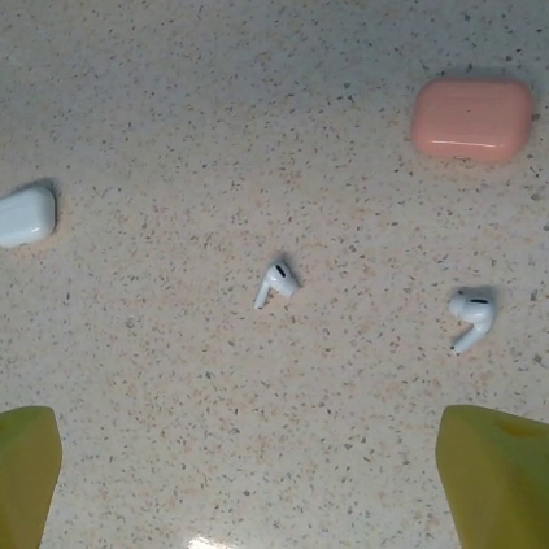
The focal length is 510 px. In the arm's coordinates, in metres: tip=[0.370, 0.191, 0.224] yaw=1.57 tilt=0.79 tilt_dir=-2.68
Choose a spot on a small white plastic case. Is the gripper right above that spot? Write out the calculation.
Small white plastic case: pixel (25, 216)
Going straight down, the gripper lands at: (405, 382)
Error right in the picture: about -0.275 m
Error up in the picture: about 0.126 m
Picture right, in the arm's axes = (cos(yaw), sin(yaw)) = (cos(1.57), sin(1.57)) = (0.001, 1.000)
Picture up, in the arm's axes = (-sin(yaw), cos(yaw)) = (-1.000, 0.001)
Move = error right * picture right + error up * picture up = -0.275 * (0.001, 1.000) + 0.126 * (-1.000, 0.001) = (-0.126, -0.275) m
Target = tip + move = (0.370, 0.191) + (-0.126, -0.275) = (0.244, -0.084) m
Length of the move = sqrt((-0.126)^2 + (-0.275)^2) = 0.302 m
Lined up (within 0.02 m)? 0.302 >= 0.02, so no
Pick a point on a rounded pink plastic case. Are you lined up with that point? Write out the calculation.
Rounded pink plastic case: pixel (473, 120)
Going straight down, the gripper lands at: (405, 382)
Error right in the picture: about 0.050 m
Error up in the picture: about 0.135 m
Picture right, in the arm's axes = (cos(yaw), sin(yaw)) = (cos(1.57), sin(1.57)) = (0.001, 1.000)
Picture up, in the arm's axes = (-sin(yaw), cos(yaw)) = (-1.000, 0.001)
Move = error right * picture right + error up * picture up = 0.050 * (0.001, 1.000) + 0.135 * (-1.000, 0.001) = (-0.135, 0.050) m
Target = tip + move = (0.370, 0.191) + (-0.135, 0.050) = (0.235, 0.241) m
Length of the move = sqrt((-0.135)^2 + 0.050^2) = 0.144 m
Lined up (within 0.02 m)? 0.144 >= 0.02, so no
